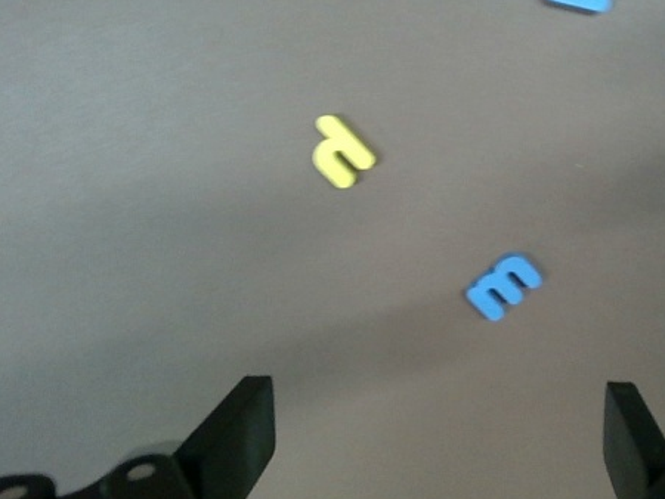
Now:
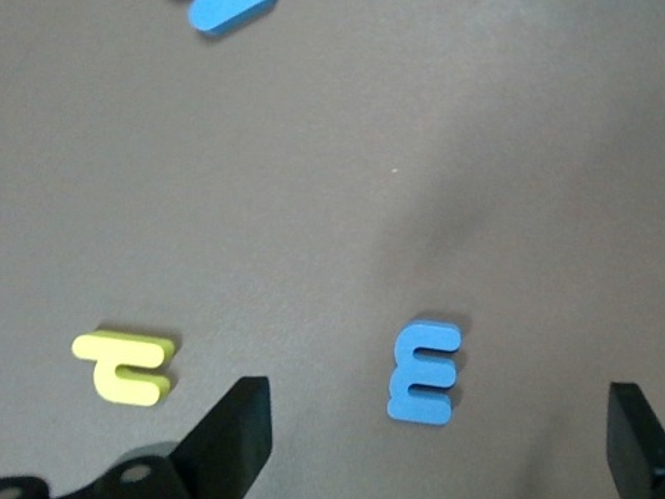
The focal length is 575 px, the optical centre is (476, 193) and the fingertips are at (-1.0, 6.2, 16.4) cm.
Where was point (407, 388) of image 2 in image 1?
[487, 288]
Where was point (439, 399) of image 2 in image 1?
[499, 305]
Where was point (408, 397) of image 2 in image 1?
[483, 293]
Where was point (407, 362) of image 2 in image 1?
[500, 275]
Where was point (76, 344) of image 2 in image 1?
[321, 119]
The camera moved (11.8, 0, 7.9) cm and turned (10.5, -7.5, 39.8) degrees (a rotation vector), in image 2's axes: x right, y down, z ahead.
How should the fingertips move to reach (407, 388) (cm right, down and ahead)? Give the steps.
Match in image 1: (487, 288)
Lens distortion: small
Corrected for the turn = (487, 288) rotated by (-10.5, 7.5, -39.8) degrees = (658, 337)
Disparity in x = 658 - 407 = 251 px
Pixels from centre = 658 - 476 = 182 px
Depth = (focal length * move right - pixels from centre * move ahead) / disparity = (575 * 11.8 - 182 * 7.9) / 251 = (6785 - 1437.8) / 251 = 5347.2 / 251 = 21.3 cm
Right of the camera = (x - centre x) * depth / focal length = (407 - 476) * 21.3 / 575 = -2.6 cm
Down from the camera = (y - centre y) * depth / focal length = (388 - 193) * 21.3 / 575 = 7.2 cm
Offset = (right, down, depth) - fingertips = (-2.6, 7.2, 21.3) - (-1.0, 6.2, 16.4) = (-1.6, 1.0, 4.9) cm
Would closing now pinch that exact spot? no
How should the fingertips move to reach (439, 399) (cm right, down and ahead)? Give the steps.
Match in image 1: (499, 305)
Lens distortion: small
Corrected for the turn = (499, 305) rotated by (-10.5, 7.5, -39.8) degrees = (681, 344)
Disparity in x = 681 - 439 = 242 px
Pixels from centre = 681 - 476 = 205 px
Depth = (focal length * move right - pixels from centre * move ahead) / disparity = (575 * 11.8 - 205 * 7.9) / 242 = (6785 - 1619.5) / 242 = 5165.5 / 242 = 21.3 cm
Right of the camera = (x - centre x) * depth / focal length = (439 - 476) * 21.3 / 575 = -1.4 cm
Down from the camera = (y - centre y) * depth / focal length = (399 - 193) * 21.3 / 575 = 7.6 cm
Offset = (right, down, depth) - fingertips = (-1.4, 7.6, 21.3) - (-1.0, 6.2, 16.4) = (-0.4, 1.4, 4.9) cm
Would closing now pinch that exact spot? no
